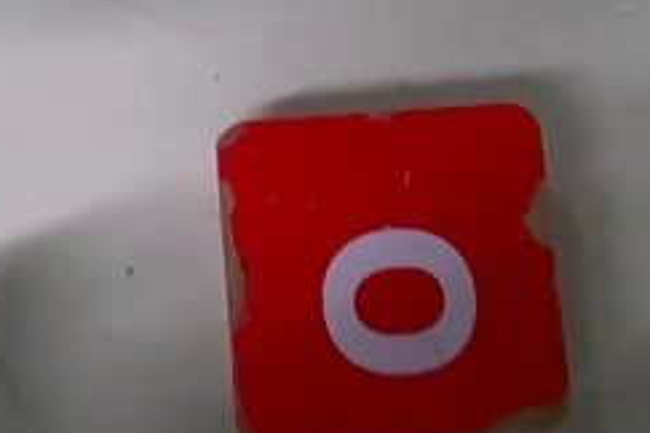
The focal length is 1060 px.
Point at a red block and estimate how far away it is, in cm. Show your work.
Location: (389, 257)
Edge pixels: (231, 288), (554, 264)
Size in pixels = √((554 - 231)² + (288 - 264)²) = 324 px
True size ≈ 3.1 cm
Distance from the camera = focal length × true size / size in pixels = 1060 × 3.1 / 324 = 10.1 cm
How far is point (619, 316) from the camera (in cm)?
11.3
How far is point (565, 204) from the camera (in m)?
0.12
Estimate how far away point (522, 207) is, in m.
0.10
